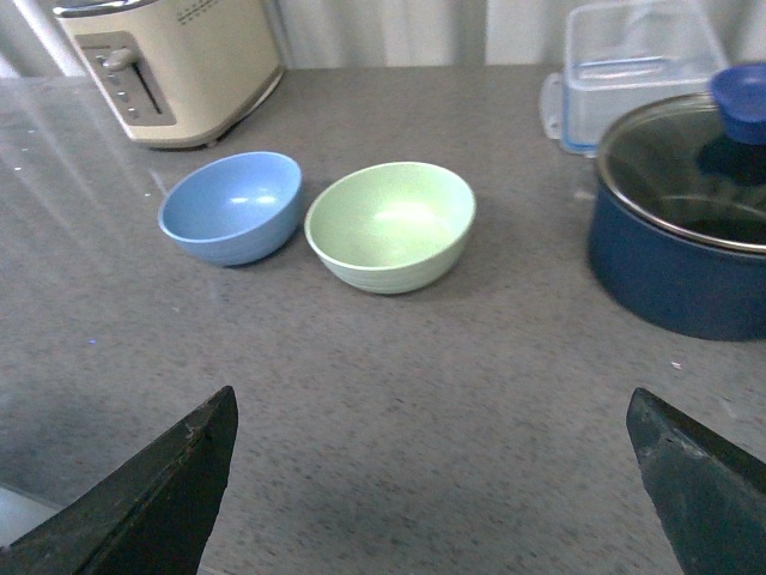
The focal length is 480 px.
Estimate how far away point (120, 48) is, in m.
0.51
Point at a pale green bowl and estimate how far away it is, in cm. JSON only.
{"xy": [389, 227], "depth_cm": 42.5}
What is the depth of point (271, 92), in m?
0.70
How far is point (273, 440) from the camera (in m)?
0.32
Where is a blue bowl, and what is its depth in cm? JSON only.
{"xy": [232, 212], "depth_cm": 47.8}
